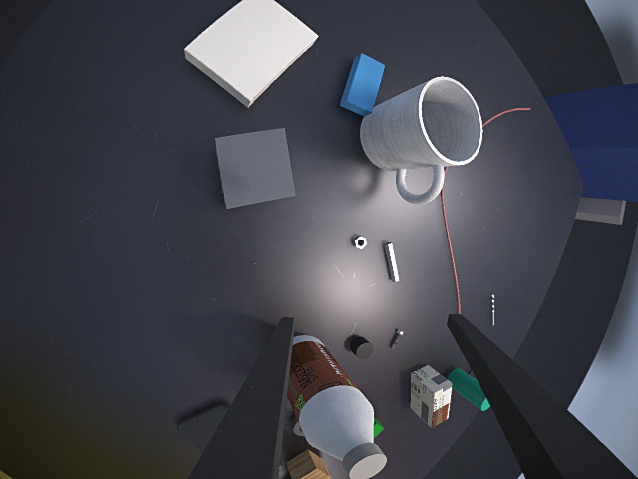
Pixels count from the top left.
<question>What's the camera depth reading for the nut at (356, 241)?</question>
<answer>32.1 centimetres</answer>
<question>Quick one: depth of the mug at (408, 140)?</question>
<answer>24.0 centimetres</answer>
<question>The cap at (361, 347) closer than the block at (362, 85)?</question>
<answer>No</answer>
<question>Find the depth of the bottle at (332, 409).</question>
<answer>20.3 centimetres</answer>
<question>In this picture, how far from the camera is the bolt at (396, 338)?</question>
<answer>36.2 centimetres</answer>
